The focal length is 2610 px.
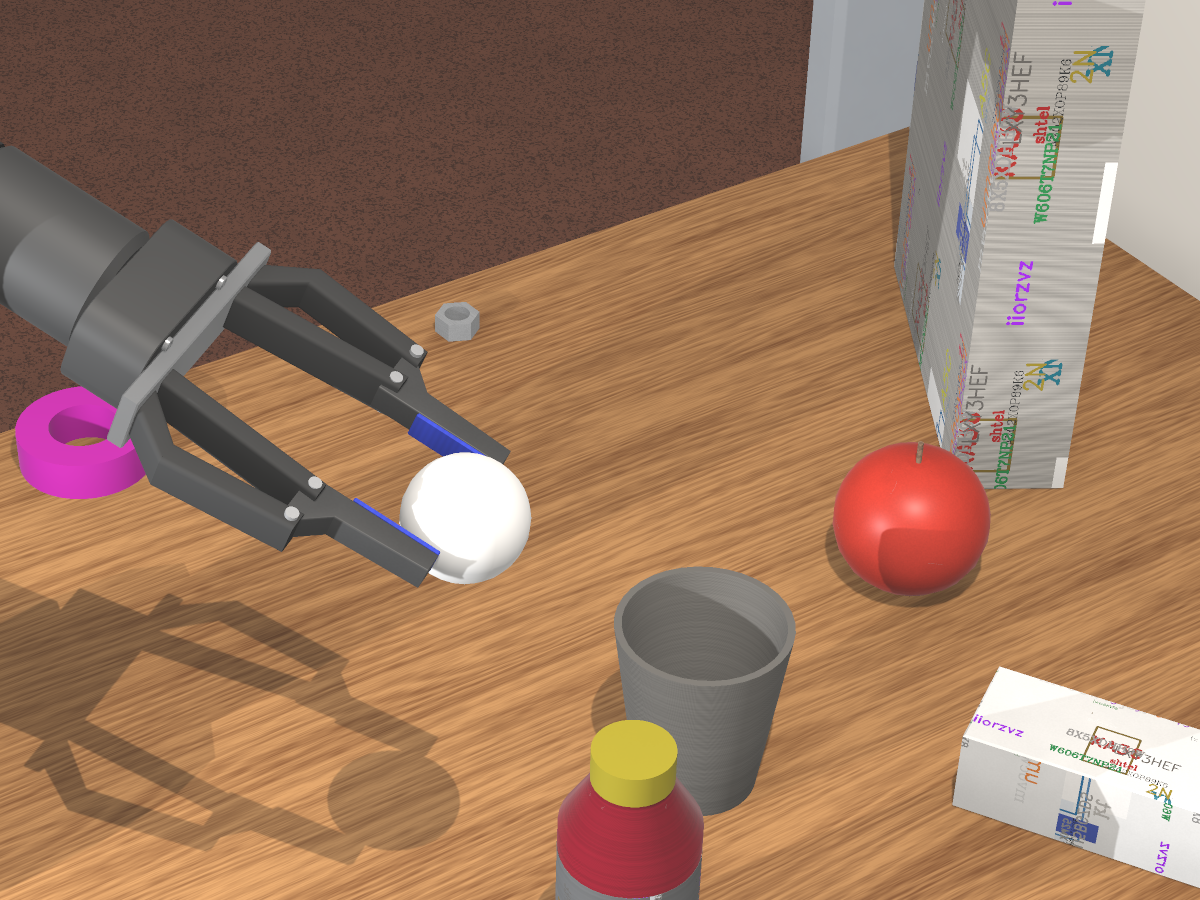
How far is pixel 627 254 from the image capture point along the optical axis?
1361mm

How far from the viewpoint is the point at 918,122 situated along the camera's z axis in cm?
128.2

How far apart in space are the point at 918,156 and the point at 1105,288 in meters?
0.137

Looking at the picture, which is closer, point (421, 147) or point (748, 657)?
point (748, 657)

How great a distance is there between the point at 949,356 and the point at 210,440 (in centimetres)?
47.4

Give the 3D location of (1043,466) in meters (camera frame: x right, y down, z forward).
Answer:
(0.204, 0.008, 1.202)

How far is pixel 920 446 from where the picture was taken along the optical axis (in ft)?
3.653

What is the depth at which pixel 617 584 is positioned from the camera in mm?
1147

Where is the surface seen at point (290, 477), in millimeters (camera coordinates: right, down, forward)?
(-98, 9, 823)

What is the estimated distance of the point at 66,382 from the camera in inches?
103.01

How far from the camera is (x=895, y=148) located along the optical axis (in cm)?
145.5

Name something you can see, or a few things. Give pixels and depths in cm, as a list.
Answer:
- ball (468,516): 82.8 cm
- nut (457,321): 128.9 cm

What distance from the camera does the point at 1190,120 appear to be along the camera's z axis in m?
1.303

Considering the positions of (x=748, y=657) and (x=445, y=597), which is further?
(x=445, y=597)

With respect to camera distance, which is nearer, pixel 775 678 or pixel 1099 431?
pixel 775 678

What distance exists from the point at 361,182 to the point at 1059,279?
1.871 metres

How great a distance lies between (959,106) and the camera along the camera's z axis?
46.38 inches

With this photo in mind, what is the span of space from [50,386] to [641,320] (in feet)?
4.652
